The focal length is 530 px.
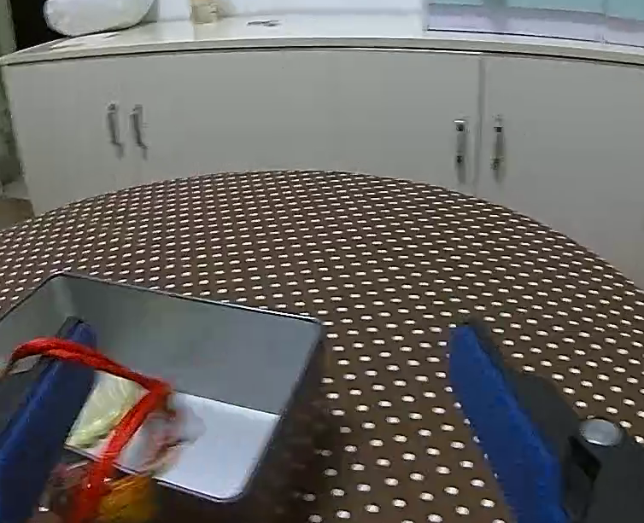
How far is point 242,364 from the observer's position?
238 millimetres

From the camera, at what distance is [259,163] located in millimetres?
1072

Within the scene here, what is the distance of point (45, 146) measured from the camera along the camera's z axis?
119.6 centimetres

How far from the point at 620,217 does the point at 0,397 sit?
3.539 feet

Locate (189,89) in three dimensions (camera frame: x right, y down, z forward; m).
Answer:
(-0.273, -0.353, 1.024)

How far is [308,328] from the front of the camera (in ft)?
0.703

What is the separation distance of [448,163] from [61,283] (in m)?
0.839

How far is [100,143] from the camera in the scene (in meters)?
1.147

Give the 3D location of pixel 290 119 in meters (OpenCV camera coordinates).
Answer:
(-0.059, -0.278, 1.006)

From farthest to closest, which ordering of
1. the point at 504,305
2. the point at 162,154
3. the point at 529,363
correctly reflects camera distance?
the point at 162,154, the point at 504,305, the point at 529,363

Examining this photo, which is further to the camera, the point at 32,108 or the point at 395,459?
the point at 32,108

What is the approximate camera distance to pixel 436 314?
321 mm

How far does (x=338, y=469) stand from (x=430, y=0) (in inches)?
36.39

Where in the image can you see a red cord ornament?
(143, 413)

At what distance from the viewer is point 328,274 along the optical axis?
362 millimetres

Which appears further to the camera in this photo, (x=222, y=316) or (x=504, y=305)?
(x=504, y=305)

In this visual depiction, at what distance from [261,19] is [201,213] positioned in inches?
39.11

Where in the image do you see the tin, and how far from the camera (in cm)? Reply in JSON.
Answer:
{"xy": [204, 339], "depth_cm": 23.6}

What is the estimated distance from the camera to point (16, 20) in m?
2.024
